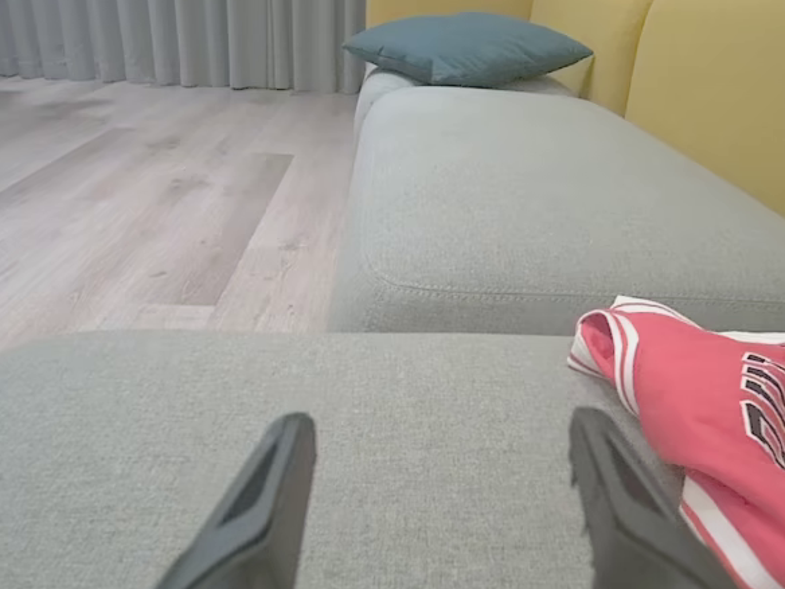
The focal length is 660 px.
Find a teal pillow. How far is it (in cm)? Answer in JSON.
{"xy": [471, 47], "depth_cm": 155.0}
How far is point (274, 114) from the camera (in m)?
2.83
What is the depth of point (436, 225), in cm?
66.6
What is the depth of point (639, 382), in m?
0.32
